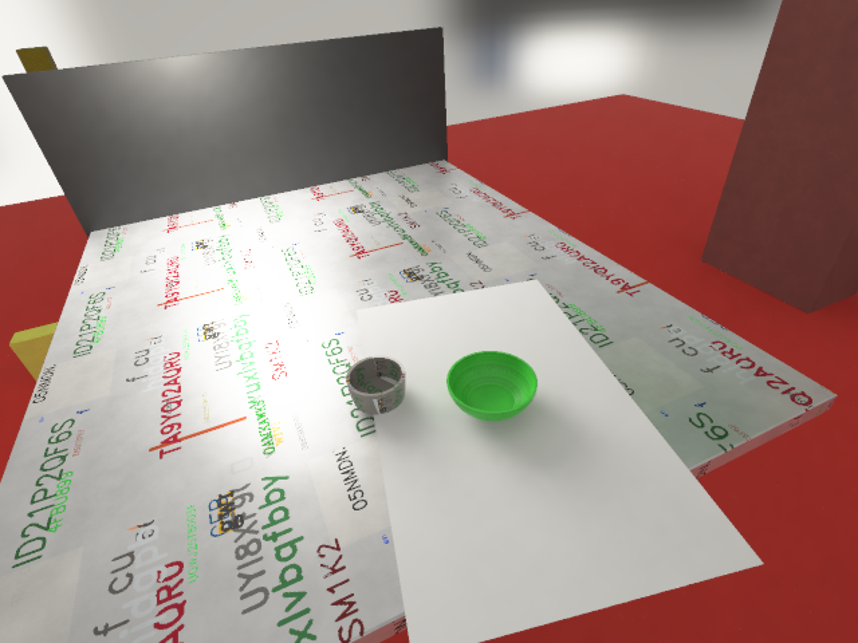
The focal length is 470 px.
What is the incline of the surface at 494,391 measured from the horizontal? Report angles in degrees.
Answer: 1
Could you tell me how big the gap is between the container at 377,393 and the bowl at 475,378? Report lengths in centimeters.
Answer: 5
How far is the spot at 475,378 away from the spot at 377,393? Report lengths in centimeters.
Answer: 13
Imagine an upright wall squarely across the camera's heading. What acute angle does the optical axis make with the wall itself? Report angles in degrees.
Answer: 54
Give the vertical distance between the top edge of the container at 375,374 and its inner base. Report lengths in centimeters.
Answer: 3
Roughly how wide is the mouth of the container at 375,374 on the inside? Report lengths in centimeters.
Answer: 7
